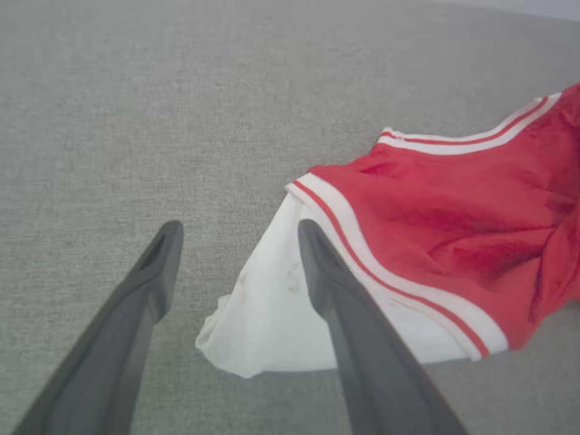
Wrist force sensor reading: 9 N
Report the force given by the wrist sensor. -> 9 N
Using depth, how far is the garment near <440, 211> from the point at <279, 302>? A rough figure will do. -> approximately 102 mm
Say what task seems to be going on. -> handling or folding a garment
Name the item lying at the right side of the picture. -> a piece of clothing
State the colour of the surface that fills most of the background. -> grey
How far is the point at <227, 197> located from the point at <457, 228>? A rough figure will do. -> approximately 133 mm
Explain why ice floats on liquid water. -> Ice floats because it is less dense than liquid water.
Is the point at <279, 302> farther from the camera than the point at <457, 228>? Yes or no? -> no
